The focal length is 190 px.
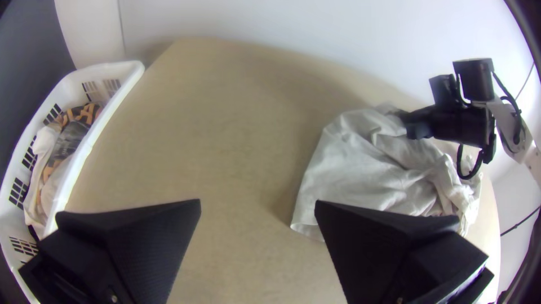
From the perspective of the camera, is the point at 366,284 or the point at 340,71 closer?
the point at 366,284

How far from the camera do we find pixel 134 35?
21.38 inches

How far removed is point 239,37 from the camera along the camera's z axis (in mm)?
516

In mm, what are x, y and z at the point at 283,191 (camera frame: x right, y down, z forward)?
(33, 44, 236)

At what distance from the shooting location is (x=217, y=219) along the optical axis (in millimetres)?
209

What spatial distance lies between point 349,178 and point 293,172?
0.084 m

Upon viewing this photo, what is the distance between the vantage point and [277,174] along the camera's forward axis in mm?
248

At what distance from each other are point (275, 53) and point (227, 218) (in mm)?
385

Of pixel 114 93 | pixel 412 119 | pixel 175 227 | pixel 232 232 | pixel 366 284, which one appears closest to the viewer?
pixel 366 284

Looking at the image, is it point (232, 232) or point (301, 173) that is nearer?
point (232, 232)

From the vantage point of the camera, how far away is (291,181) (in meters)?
0.245

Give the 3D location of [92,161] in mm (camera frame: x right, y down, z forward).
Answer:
(-252, 9, 220)

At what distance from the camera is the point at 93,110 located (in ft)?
1.227

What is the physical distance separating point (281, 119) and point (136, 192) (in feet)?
0.773

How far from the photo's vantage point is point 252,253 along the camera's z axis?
193mm

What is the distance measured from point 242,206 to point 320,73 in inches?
13.43

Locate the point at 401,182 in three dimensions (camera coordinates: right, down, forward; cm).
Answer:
(21.9, 4.1, 23.4)

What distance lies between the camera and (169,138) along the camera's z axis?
0.849ft

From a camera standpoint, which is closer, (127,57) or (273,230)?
(273,230)

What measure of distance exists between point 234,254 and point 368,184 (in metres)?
0.207

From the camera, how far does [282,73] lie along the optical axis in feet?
1.224

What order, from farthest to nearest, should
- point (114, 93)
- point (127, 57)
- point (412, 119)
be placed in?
point (127, 57)
point (114, 93)
point (412, 119)

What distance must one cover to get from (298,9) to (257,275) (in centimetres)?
58.0
